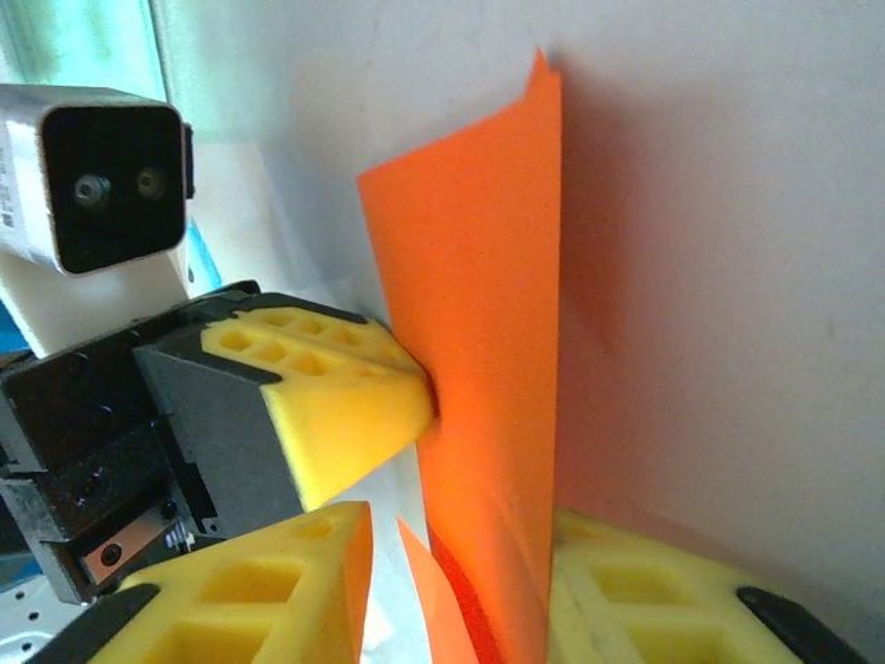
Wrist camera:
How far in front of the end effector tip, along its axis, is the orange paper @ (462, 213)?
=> 37 mm.
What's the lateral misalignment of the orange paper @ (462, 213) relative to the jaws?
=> Right by 3 mm.
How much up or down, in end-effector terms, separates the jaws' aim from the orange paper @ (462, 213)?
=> Up by 45 mm.
